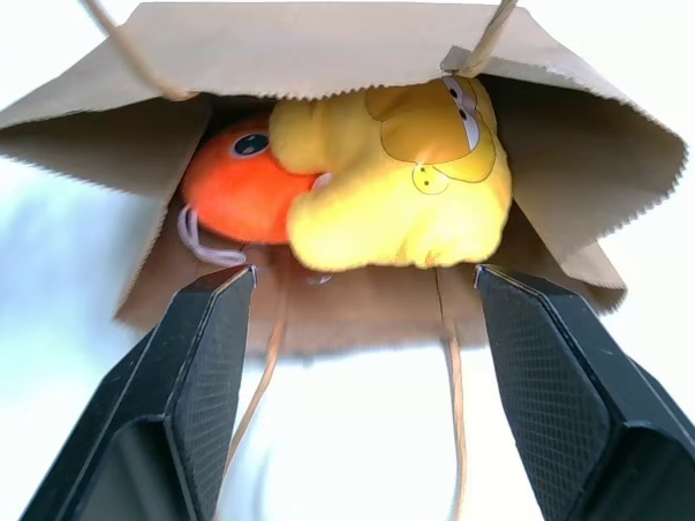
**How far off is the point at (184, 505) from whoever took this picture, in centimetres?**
Approx. 6.4 centimetres

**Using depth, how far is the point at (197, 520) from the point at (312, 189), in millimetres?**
Approx. 135 millimetres

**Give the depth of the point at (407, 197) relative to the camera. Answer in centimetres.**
Approx. 16.4 centimetres

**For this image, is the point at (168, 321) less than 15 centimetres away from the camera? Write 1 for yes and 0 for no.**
1

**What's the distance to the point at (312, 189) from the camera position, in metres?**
Approx. 0.184 metres

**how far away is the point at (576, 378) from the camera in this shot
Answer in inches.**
Approx. 2.5 inches

